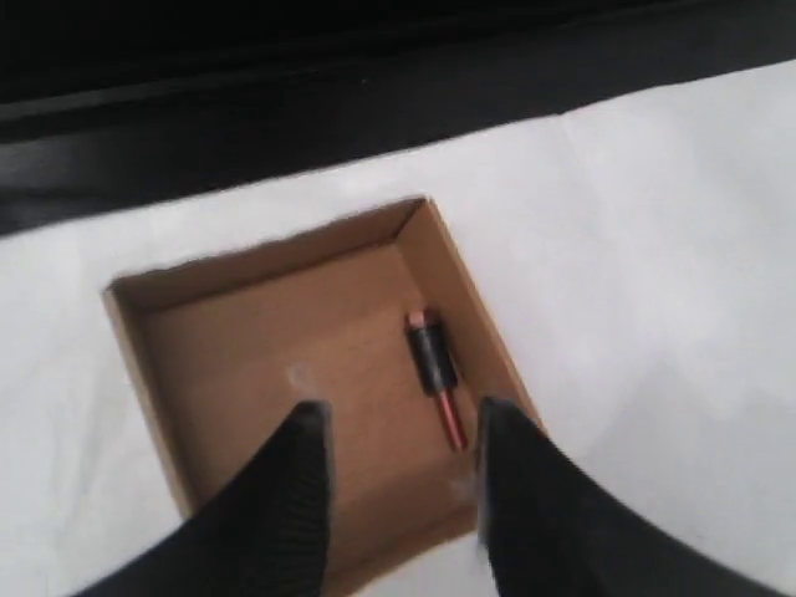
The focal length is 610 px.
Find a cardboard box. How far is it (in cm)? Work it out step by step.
Pixel: (233, 336)
Edge pixels: (278, 241), (393, 566)
Size in the image = sqrt((393 - 278)^2 + (566 - 241)^2) = 345 px
Real size: about 14.6 cm
Distance = focal length * real size / size in the image = 610 * 14.6 / 345 = 25.8 cm
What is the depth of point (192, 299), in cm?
27.9
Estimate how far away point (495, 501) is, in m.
0.102
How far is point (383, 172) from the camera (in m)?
0.323
